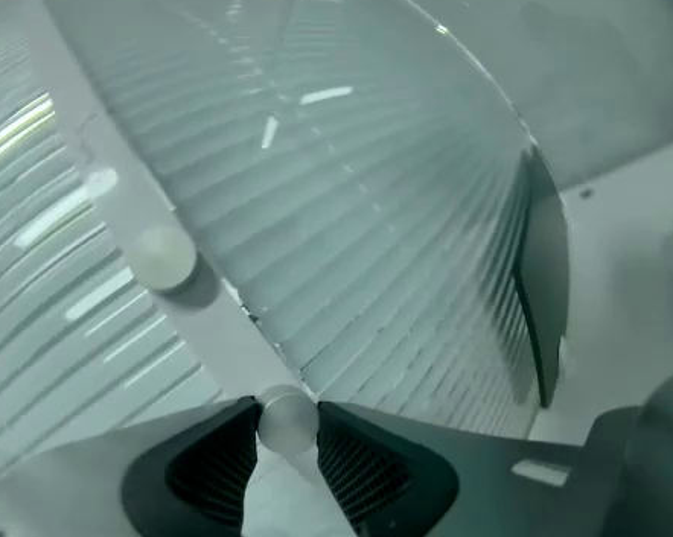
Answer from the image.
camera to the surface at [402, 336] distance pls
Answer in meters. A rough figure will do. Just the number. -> 0.18
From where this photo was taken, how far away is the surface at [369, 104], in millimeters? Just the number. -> 251
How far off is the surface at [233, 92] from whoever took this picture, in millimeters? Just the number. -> 164
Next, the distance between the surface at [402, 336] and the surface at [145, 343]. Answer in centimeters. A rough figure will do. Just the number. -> 18
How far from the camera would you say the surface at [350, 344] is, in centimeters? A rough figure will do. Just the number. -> 16
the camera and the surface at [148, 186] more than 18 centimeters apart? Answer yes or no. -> No.
